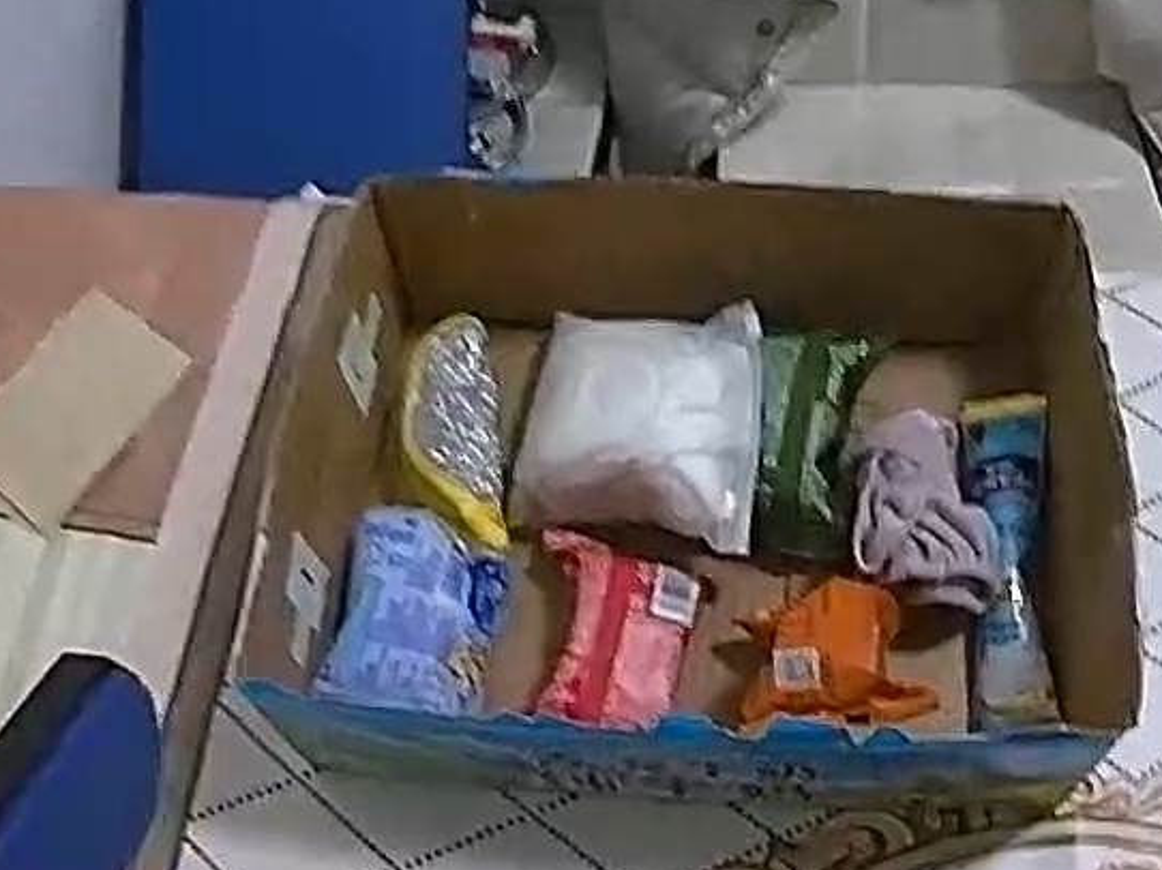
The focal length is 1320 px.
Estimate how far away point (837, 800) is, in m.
0.512
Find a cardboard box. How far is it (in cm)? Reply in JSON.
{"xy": [1077, 371], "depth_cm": 56.1}
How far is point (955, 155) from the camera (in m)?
1.157
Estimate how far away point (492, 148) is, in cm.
115.8
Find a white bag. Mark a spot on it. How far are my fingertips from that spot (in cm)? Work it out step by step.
Where the fingertips would meet: pixel (688, 620), depth ≈ 13.1 cm
White bag: pixel (639, 421), depth ≈ 56.0 cm
Forward = object depth - fingertip depth = 56.0 - 13.1 = 42.9 cm
Right of the fingertips ≈ -2.1 cm
Down from the fingertips ≈ 2.6 cm
Distance = sqrt(forward^2 + right^2 + down^2) = sqrt(42.9^2 + (-2.1)^2 + 2.6^2) = 43.0 cm
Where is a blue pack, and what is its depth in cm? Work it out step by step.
Location: (401, 601)
Opposite edges: (345, 597), (494, 637)
Size in pixels = sqrt((494 - 345)^2 + (637 - 597)^2) = 154 px
Real size ≈ 6.6 cm
Distance from the camera = focal length * real size / size in pixels = 1320 * 6.6 / 154 = 56.6 cm
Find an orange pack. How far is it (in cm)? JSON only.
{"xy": [822, 650], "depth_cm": 49.8}
